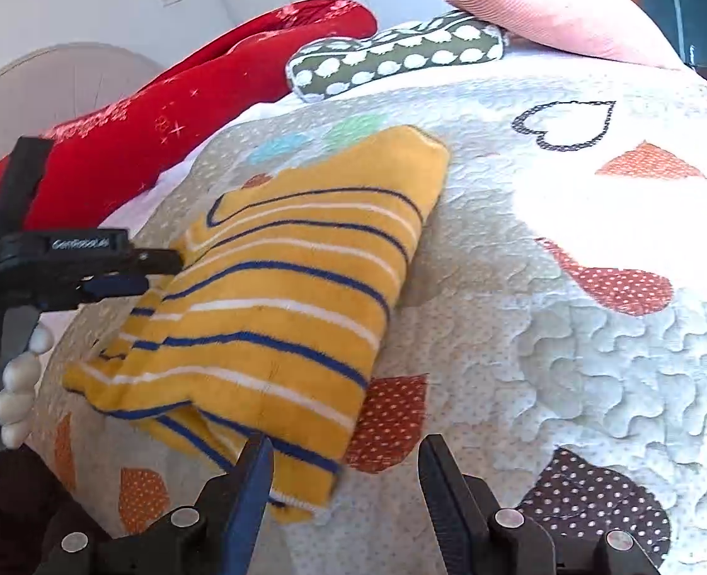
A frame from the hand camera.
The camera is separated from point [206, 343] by 18.6 cm.
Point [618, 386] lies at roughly 15.1 cm from the camera.
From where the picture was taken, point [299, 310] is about 18.3 cm away.
